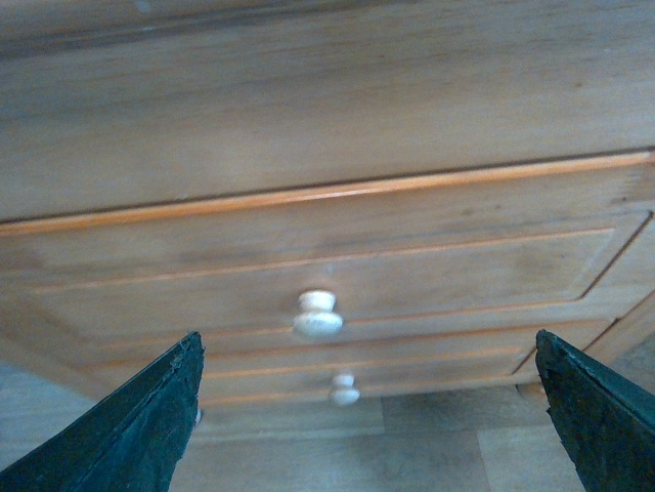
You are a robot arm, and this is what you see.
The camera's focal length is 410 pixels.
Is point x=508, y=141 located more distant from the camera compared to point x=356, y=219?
nope
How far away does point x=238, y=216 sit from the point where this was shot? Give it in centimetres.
Looks like 15.4 cm.
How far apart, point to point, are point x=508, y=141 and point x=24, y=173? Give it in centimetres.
Roughly 15.8 cm in a straight line.
